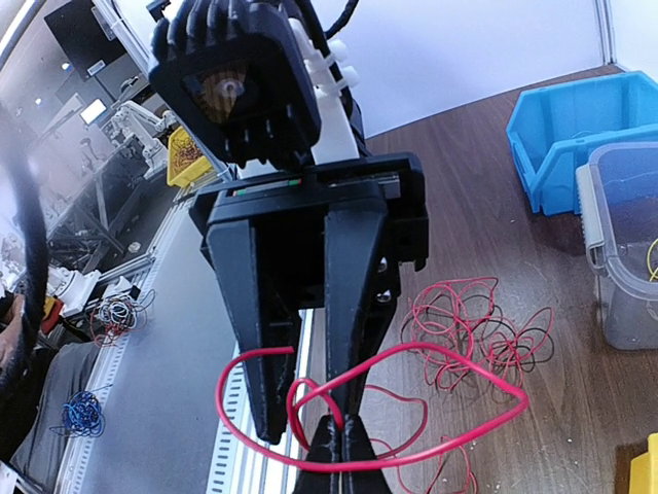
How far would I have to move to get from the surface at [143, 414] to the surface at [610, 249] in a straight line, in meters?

around 0.650 m

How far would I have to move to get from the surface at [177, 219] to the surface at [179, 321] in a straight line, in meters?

around 0.434 m

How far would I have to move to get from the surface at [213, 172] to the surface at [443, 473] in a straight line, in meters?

around 1.009 m

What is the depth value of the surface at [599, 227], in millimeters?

around 202 mm

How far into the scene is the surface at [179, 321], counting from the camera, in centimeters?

around 60.1 cm

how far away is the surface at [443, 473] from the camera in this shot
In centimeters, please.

around 26.2 cm

